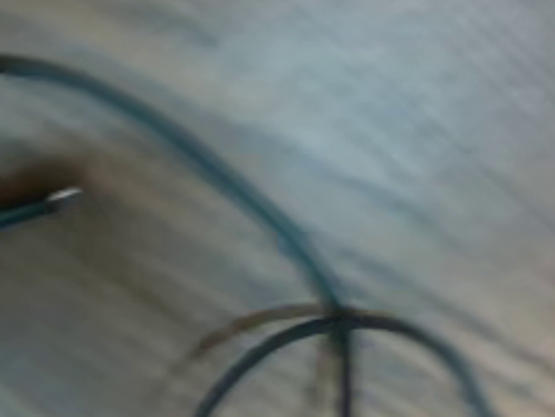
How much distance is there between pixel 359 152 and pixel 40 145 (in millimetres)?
91

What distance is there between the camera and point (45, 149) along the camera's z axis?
22.1 cm

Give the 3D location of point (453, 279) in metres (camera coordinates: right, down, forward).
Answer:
(0.049, 0.021, 0.249)

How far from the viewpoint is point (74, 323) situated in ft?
0.750

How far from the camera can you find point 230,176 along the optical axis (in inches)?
9.15

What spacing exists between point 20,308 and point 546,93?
0.161 meters

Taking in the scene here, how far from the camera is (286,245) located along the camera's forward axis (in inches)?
9.37

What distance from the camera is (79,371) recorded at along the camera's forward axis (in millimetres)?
231

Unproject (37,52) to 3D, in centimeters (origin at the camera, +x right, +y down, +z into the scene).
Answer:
(-6.7, -4.4, 21.8)

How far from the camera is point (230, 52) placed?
0.749 feet

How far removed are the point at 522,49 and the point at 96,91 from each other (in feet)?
0.388

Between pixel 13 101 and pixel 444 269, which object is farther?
pixel 444 269

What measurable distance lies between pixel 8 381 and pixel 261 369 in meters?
0.077

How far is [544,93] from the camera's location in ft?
0.810

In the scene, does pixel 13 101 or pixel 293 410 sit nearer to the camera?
pixel 13 101

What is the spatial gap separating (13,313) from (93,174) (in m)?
0.048

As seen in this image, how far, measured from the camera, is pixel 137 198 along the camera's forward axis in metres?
0.228

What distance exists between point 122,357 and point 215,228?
48mm

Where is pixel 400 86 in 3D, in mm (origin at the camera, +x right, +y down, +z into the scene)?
(32, -33, 239)

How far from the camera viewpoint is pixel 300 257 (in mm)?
239

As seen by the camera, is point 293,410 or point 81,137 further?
point 293,410
